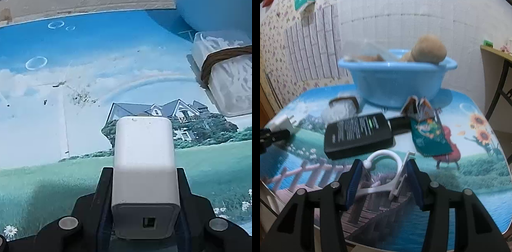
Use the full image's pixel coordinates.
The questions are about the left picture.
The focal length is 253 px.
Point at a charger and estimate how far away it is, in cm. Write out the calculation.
Pixel: (144, 164)
Edges: (112, 178), (177, 178)
Span in the image = 177 - 112 = 65 px
Physical span ≈ 2.4 cm
Depth = focal length × physical span / span in the image = 253 × 2.4 / 65 = 9.3 cm
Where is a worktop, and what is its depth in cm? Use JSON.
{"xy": [41, 90], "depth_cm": 19.2}
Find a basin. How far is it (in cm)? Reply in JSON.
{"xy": [238, 8], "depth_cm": 19.9}
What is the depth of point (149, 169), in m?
0.094
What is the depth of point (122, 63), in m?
0.223
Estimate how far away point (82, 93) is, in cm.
19.1
